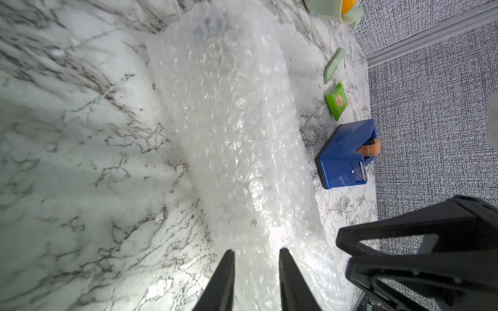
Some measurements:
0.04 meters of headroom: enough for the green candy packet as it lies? yes
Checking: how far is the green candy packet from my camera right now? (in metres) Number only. 0.341
